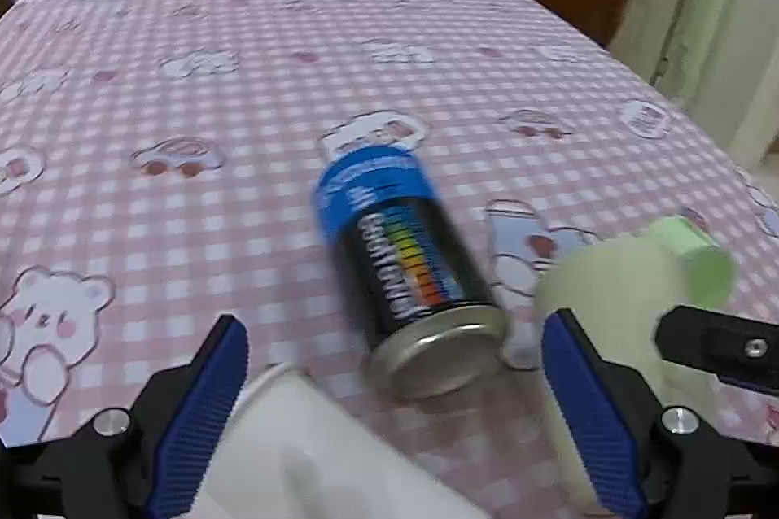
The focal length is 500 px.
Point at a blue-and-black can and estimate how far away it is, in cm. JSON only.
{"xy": [422, 305], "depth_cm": 18.3}
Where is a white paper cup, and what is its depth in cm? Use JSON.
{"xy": [304, 492], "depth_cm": 12.3}
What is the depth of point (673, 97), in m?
2.107
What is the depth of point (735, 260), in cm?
32.2
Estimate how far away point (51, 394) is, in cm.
18.3
